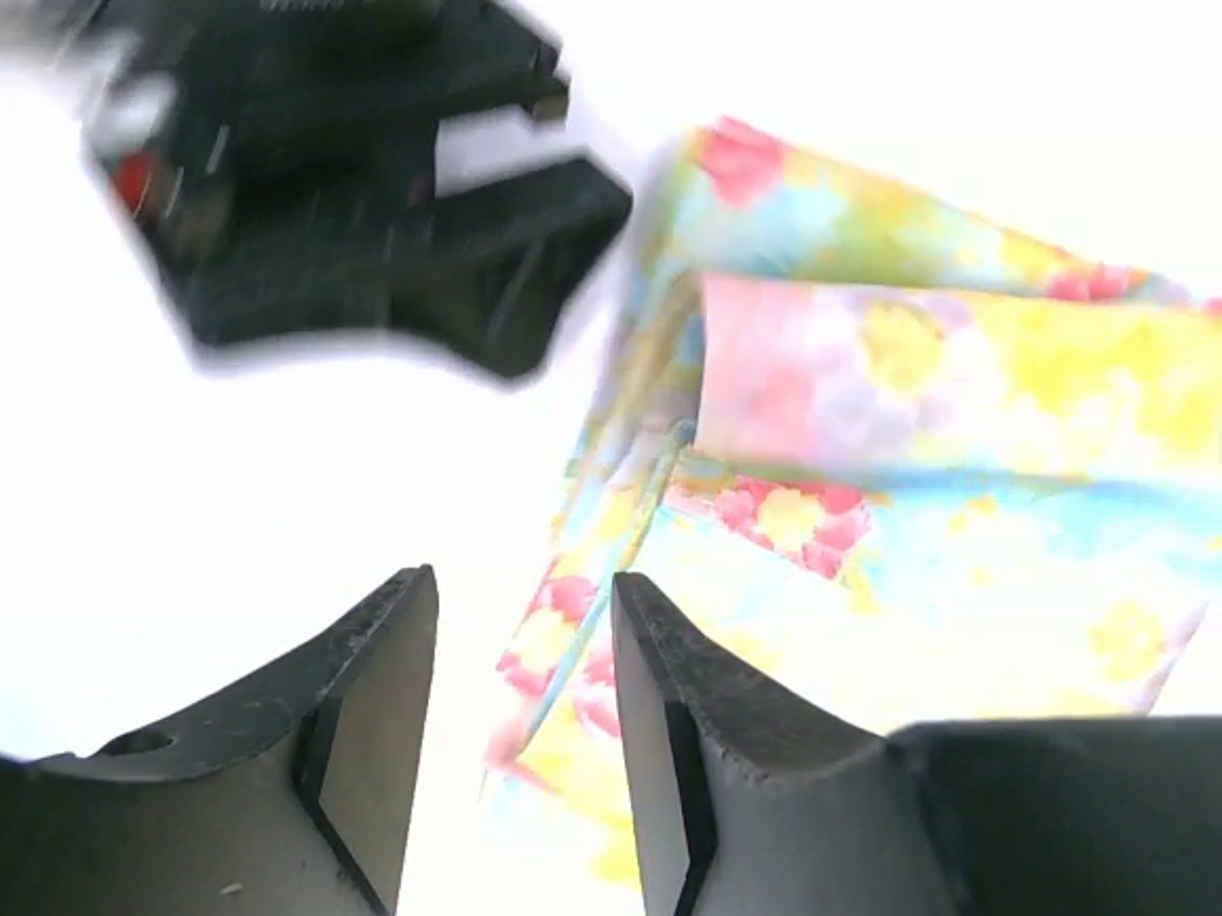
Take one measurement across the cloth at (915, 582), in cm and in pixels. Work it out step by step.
Actual size ≈ 19.7 cm
Opposite edges: (568, 466), (1171, 668)
Size in pixels = √((1171 - 568)² + (668 - 466)²) = 636 px
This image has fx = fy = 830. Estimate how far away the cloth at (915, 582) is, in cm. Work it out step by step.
Depth = focal length × actual size / size in pixels = 830 × 19.7 / 636 = 25.7 cm
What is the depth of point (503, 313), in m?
0.21
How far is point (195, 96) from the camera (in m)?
0.15
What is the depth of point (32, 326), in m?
0.31
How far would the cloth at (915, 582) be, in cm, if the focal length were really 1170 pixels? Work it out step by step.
Depth = focal length × actual size / size in pixels = 1170 × 19.7 / 636 = 36.2 cm
